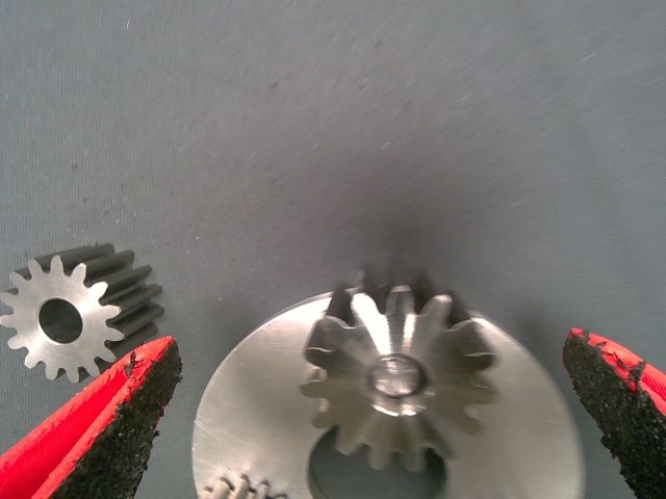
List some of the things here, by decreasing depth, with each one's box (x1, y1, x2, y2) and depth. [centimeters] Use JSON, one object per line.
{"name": "round metal plate", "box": [193, 295, 584, 499], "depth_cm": 14.0}
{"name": "silver metal gear", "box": [0, 244, 163, 383], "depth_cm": 12.7}
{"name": "silver metal gear", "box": [302, 286, 494, 472], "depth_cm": 10.0}

